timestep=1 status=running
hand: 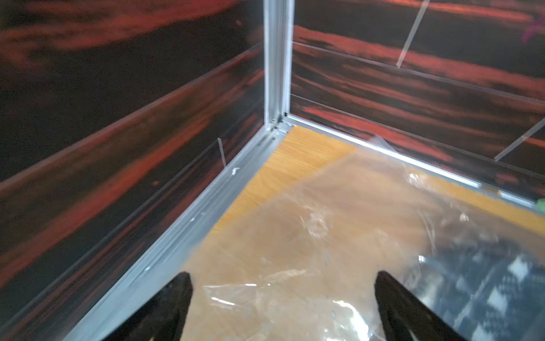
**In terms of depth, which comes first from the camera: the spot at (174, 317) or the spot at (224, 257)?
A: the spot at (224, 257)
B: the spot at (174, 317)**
B

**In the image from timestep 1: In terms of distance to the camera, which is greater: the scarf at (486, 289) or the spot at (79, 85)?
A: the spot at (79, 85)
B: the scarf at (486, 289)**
B

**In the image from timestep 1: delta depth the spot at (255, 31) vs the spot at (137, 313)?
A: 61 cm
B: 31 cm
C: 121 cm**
B

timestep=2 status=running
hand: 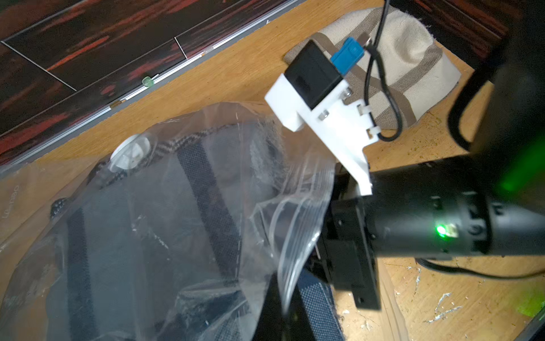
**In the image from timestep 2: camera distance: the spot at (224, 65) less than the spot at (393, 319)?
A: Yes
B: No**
B

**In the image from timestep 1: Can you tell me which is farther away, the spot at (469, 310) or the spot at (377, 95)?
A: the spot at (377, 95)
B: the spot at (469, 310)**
A

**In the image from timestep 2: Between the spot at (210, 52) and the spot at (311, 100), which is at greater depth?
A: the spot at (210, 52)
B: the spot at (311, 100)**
A

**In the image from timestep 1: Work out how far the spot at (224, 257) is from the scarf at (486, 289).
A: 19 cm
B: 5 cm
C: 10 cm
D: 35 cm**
D

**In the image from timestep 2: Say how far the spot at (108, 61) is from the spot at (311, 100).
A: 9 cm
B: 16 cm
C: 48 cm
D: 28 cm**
C

